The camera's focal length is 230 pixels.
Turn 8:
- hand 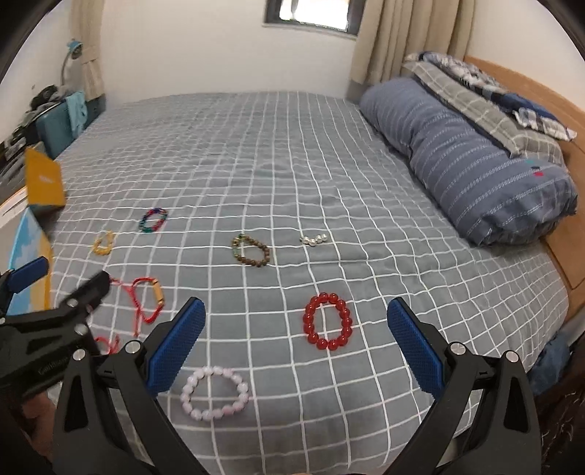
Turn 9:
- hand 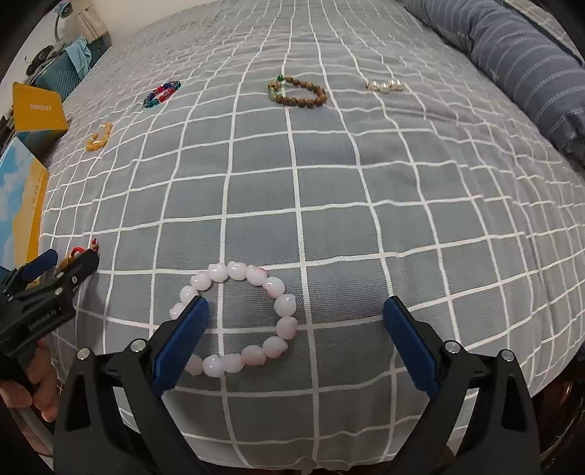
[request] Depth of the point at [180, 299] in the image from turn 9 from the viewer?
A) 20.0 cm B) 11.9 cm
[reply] B
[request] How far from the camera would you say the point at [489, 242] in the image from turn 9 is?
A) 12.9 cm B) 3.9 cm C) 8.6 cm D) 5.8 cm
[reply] A
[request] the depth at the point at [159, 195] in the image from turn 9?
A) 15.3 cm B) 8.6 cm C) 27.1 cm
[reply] A
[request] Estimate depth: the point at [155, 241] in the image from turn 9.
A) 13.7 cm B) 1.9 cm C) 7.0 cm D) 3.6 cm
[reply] A
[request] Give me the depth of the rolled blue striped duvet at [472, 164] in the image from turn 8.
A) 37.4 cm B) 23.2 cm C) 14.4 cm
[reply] A
